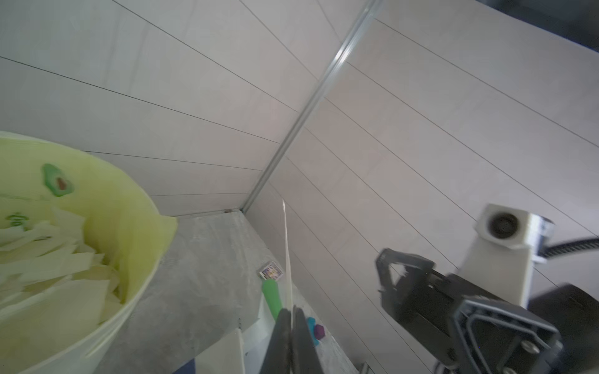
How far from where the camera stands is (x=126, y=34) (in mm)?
338

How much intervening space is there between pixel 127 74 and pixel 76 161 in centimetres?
18.6

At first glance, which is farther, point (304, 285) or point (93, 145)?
point (304, 285)

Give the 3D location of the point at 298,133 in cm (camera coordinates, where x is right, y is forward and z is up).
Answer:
(2.6, 80.0, 22.3)

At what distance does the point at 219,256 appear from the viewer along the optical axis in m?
0.670

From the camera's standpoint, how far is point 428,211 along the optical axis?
1.965ft

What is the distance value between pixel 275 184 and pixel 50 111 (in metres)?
0.625

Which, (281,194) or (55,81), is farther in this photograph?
(281,194)

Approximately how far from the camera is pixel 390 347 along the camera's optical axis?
26.25 inches

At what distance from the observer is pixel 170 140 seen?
512mm

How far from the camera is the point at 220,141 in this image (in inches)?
24.17

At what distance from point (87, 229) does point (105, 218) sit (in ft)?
0.153

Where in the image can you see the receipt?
[286, 252]

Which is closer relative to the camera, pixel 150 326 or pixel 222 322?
pixel 150 326

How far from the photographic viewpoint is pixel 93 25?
0.309 meters

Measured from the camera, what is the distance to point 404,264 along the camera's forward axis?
8.92 inches

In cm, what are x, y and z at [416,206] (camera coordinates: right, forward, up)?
(36.9, 61.4, -3.0)

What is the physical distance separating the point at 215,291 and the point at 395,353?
1.931 ft
